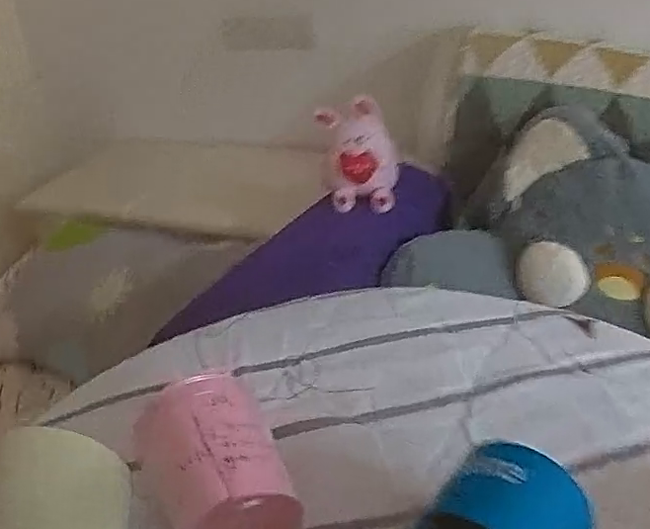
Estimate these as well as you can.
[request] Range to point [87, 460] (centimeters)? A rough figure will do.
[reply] 24 cm.
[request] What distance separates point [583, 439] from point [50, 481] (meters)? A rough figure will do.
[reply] 0.26 m.
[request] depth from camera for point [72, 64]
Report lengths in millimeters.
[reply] 1701 mm.
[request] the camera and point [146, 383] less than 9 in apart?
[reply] Nope.
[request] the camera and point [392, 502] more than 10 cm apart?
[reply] Yep.
